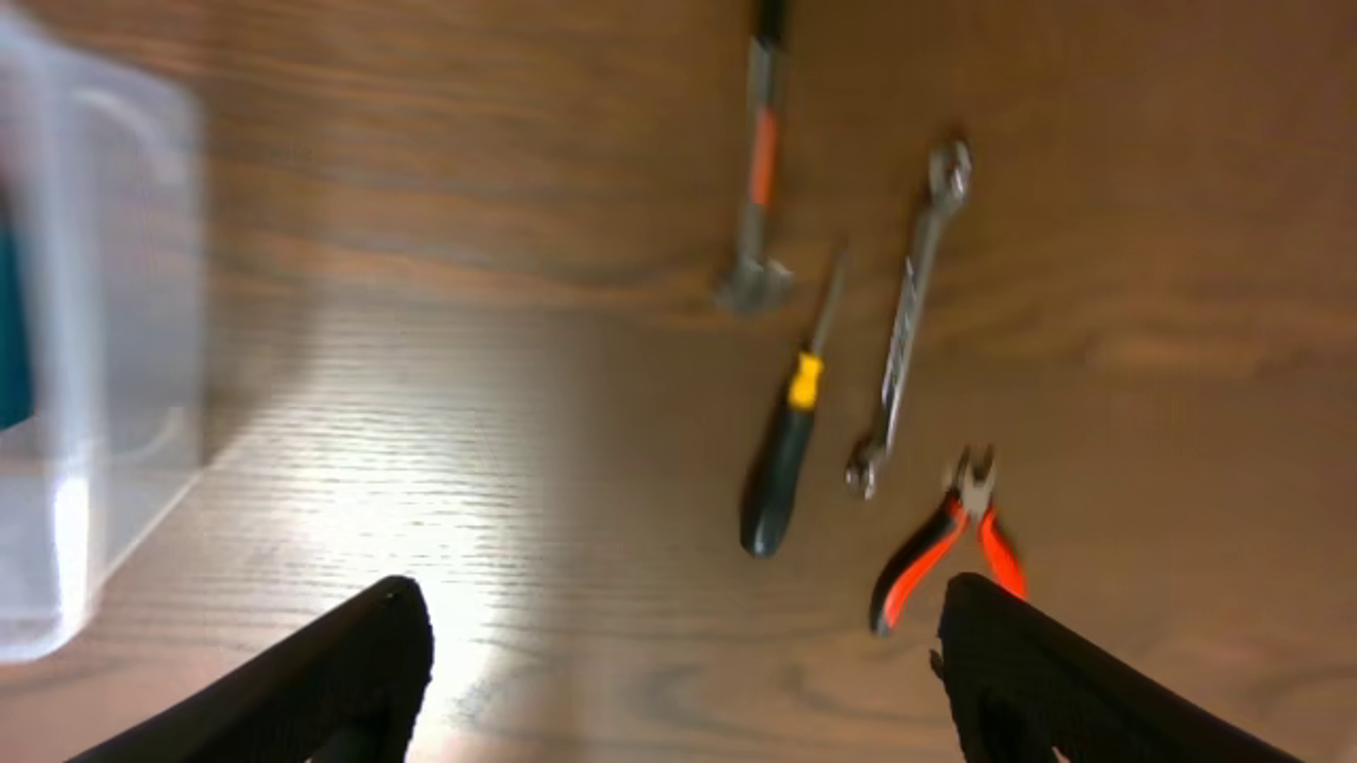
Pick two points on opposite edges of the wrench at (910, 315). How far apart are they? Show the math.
Real span ≈ 17.3 cm
Opposite edges: (863, 497), (957, 141)
Apparent span = √((957 − 863)² + (497 − 141)²) = 368 px
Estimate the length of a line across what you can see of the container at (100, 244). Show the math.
Real span ≈ 22.1 cm
Opposite edges: (101, 60), (101, 588)
Apparent span = 588 − 60 = 528 px
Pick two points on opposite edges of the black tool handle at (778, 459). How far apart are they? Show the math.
Real span ≈ 7.5 cm
Opposite edges: (755, 556), (791, 405)
Apparent span = √((791 − 755)² + (556 − 405)²) = 155 px
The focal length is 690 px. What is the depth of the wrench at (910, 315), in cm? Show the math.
Depth = focal length × real span ÷ apparent span = 690 × 17.3 ÷ 368 = 32.4 cm
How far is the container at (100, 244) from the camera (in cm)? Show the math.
Depth = focal length × real span ÷ apparent span = 690 × 22.1 ÷ 528 = 28.9 cm
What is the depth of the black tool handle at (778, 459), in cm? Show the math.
Depth = focal length × real span ÷ apparent span = 690 × 7.5 ÷ 155 = 33.4 cm
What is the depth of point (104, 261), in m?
0.267
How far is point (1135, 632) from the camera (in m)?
0.402
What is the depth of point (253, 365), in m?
0.286
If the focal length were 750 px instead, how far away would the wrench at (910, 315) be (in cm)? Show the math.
Depth = focal length × real span ÷ apparent span = 750 × 17.3 ÷ 368 = 35.3 cm
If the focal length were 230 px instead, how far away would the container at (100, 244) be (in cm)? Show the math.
Depth = focal length × real span ÷ apparent span = 230 × 22.1 ÷ 528 = 9.6 cm
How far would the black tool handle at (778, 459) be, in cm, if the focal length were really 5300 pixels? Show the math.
Depth = focal length × real span ÷ apparent span = 5300 × 7.5 ÷ 155 = 256.5 cm
